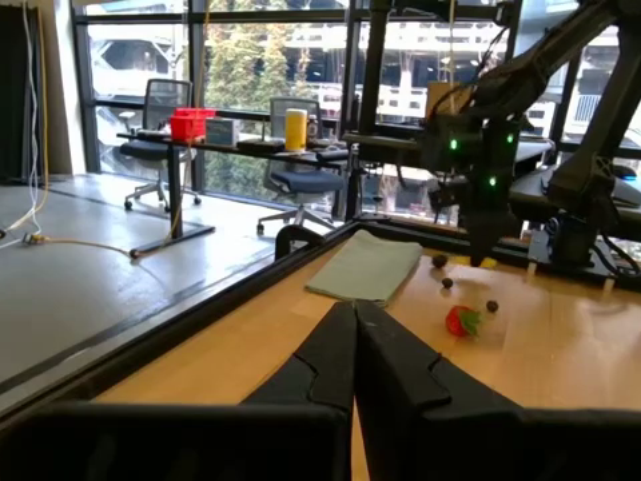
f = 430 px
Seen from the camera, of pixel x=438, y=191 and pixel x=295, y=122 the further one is pixel x=295, y=122.
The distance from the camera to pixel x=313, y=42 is 10.1 ft.
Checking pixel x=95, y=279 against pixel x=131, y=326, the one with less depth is pixel x=131, y=326.
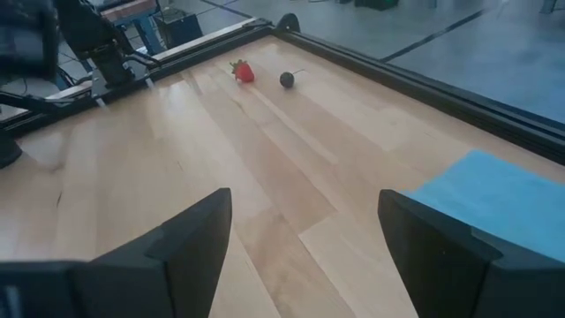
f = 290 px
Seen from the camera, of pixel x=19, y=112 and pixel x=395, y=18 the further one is pixel x=395, y=18.
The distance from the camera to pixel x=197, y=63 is 2.2 ft.
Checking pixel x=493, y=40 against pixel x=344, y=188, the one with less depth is pixel x=344, y=188.
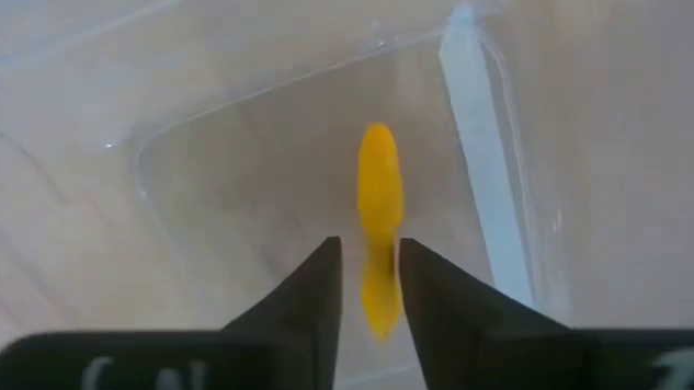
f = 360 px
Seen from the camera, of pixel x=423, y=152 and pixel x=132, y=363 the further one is pixel x=423, y=152.
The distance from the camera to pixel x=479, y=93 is 0.4 ft.
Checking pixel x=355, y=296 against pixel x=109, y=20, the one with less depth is pixel x=109, y=20.
